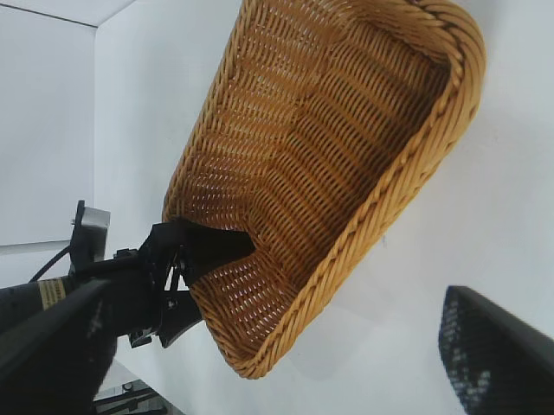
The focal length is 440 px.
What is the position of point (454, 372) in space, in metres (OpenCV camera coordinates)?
(0.043, 0.042, 0.111)

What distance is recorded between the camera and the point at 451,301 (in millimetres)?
113

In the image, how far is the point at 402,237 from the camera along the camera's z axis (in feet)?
1.012

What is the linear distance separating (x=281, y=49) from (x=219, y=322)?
8.74 inches

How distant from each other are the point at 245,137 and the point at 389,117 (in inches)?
4.87

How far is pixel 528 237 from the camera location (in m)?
0.251

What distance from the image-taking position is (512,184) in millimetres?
257

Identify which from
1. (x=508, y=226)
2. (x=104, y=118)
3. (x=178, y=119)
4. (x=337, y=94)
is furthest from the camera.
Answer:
(x=104, y=118)

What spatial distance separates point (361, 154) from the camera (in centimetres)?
33.0

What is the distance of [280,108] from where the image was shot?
14.54 inches

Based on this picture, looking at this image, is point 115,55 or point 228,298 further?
point 115,55

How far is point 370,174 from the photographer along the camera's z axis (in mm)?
324

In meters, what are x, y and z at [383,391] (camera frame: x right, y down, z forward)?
(0.073, 0.137, 0.325)

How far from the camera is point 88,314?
3.95 inches

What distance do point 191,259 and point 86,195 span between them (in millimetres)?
588

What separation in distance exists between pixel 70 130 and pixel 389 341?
715 millimetres

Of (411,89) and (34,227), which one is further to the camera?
(34,227)

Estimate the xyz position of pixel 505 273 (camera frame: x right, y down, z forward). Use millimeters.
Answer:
(131, 40, 261)

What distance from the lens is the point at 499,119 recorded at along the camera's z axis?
26.2 centimetres

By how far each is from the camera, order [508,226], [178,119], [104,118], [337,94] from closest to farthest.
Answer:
1. [508,226]
2. [337,94]
3. [178,119]
4. [104,118]

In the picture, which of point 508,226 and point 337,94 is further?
point 337,94

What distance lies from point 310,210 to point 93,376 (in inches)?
10.86

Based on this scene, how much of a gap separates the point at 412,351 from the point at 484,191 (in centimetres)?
12.2
